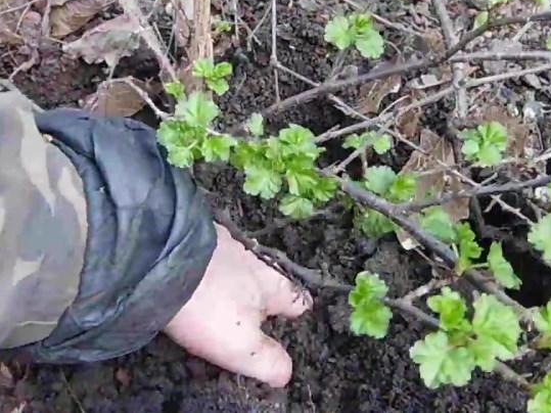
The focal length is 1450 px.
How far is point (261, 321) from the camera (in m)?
0.98
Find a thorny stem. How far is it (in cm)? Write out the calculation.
Pixel: (335, 285)
Endpoints: (216, 215), (525, 383)
Size in the image = √((525 - 216)² + (383 - 215)²) = 352 px
True size ≈ 22.6 cm
Depth = focal length · true size / size in the image = 1450 · 22.6 / 352 = 93.1 cm
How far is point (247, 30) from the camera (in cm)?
106.2
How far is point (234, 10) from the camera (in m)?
1.06
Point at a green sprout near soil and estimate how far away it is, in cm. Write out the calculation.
Pixel: (465, 339)
Endpoints: (419, 368), (512, 310)
Size in the image = √((512 - 419)² + (368 - 310)²) = 110 px
True size ≈ 5.7 cm
Depth = focal length · true size / size in the image = 1450 · 5.7 / 110 = 75.1 cm
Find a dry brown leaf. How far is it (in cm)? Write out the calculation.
Pixel: (433, 179)
Endpoints: (413, 247), (433, 132)
Size in the image = √((433 - 413)² + (247 - 132)²) = 117 px
True size ≈ 7.9 cm
Depth = focal length · true size / size in the image = 1450 · 7.9 / 117 = 97.9 cm
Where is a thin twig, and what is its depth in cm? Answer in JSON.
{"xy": [402, 66], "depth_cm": 88.9}
